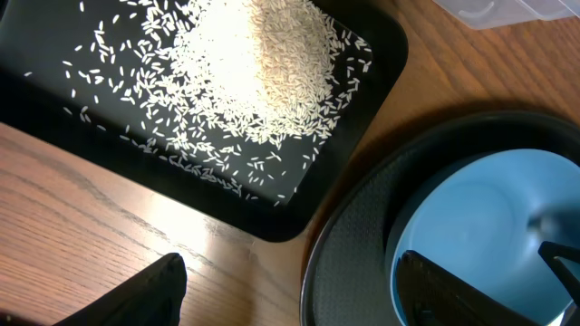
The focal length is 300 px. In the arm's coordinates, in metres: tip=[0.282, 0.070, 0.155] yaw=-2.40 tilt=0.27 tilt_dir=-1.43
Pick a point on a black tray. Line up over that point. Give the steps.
Black tray: pixel (39, 37)
Going straight down, the gripper lands at: (261, 159)
Offset right in the picture ≈ -0.158 m
Offset up in the picture ≈ 0.092 m
Picture right, in the arm's axes = (cos(yaw), sin(yaw)) = (cos(-2.40), sin(-2.40)) = (-0.737, -0.675)
Picture up, in the arm's axes = (-sin(yaw), cos(yaw)) = (0.675, -0.737)
Move = offset right × picture right + offset up × picture up = -0.158 × (-0.737, -0.675) + 0.092 × (0.675, -0.737) = (0.179, 0.039) m
Target = tip + move = (0.282, 0.070) + (0.179, 0.039) = (0.461, 0.109) m
Distance to move = √(0.179² + 0.039²) = 0.183 m
Lined up to begin with (within 0.02 m)? 0.183 ≥ 0.02, so no
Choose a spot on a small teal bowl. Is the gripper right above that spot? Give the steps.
Small teal bowl: pixel (502, 207)
Going straight down, the gripper lands at: (261, 159)
Offset right in the picture ≈ 0.242 m
Offset up in the picture ≈ -0.054 m
Picture right, in the arm's axes = (cos(yaw), sin(yaw)) = (cos(-2.40), sin(-2.40)) = (-0.737, -0.675)
Picture up, in the arm's axes = (-sin(yaw), cos(yaw)) = (0.675, -0.737)
Move = offset right × picture right + offset up × picture up = 0.242 × (-0.737, -0.675) + (-0.054) × (0.675, -0.737) = (-0.215, -0.124) m
Target = tip + move = (0.282, 0.070) + (-0.215, -0.124) = (0.067, -0.054) m
Distance to move = √((-0.215)² + (-0.124)²) = 0.248 m
Lined up (within 0.02 m)? 0.248 ≥ 0.02, so no
